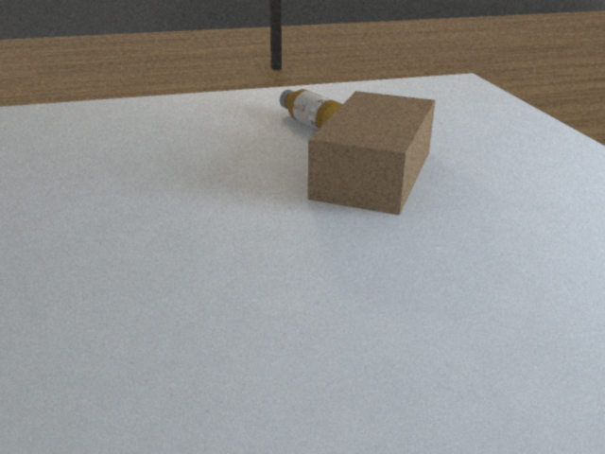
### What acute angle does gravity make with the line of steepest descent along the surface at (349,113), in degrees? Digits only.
90

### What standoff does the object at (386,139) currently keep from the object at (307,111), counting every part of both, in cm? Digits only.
4.0

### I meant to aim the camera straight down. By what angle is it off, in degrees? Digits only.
60

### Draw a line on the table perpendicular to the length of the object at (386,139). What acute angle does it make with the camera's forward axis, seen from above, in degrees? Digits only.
70

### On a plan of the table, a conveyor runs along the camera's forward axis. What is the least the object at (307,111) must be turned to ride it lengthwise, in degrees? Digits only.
38

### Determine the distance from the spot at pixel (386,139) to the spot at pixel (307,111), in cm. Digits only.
24.5

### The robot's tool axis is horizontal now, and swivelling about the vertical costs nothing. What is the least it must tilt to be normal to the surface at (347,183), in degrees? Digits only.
0

